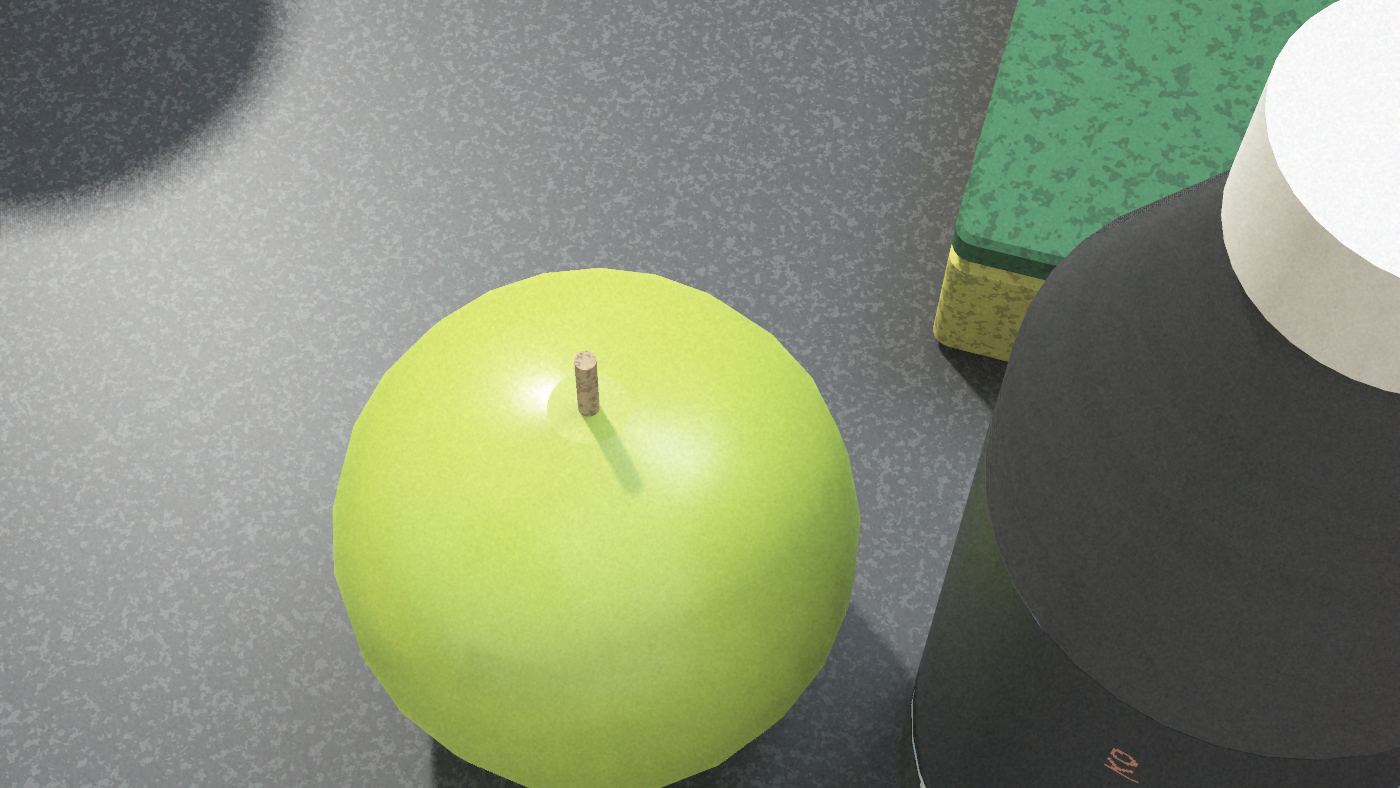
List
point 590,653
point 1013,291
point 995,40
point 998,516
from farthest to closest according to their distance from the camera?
point 995,40 → point 1013,291 → point 590,653 → point 998,516

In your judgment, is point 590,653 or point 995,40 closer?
point 590,653

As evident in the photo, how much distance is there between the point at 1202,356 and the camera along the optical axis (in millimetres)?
154

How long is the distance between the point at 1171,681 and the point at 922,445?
11.9 centimetres

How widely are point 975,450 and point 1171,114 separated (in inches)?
2.27

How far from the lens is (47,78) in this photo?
31.9 centimetres

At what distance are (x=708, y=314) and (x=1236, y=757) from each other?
0.086 metres

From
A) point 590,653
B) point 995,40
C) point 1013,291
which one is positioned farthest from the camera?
point 995,40

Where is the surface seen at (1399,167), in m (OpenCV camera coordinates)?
(0.051, -0.016, 0.137)

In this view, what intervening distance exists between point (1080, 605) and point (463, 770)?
11.5 centimetres

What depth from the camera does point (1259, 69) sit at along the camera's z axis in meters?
0.284

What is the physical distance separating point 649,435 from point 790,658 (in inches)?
1.29

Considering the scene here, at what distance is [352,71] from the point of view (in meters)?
0.321

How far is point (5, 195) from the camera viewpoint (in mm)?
306

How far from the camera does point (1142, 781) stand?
0.611 ft

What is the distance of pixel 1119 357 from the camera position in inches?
6.39

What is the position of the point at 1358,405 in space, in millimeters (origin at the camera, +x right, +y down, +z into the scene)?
(51, 1, 147)

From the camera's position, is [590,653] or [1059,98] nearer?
[590,653]

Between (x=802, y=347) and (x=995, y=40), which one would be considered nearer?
(x=802, y=347)

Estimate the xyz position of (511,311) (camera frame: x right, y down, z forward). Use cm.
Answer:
(-2.3, -1.0, 22.8)

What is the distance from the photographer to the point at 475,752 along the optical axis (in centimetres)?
22.7

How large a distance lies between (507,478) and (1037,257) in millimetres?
93

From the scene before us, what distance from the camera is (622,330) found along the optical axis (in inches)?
8.78
